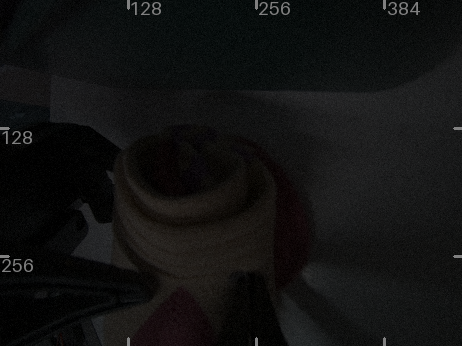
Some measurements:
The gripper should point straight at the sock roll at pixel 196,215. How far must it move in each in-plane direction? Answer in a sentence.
In its own frame, the gripper should go toward the sock roll at pixel 196,215 by 0.7 inches left and 1.6 inches up.

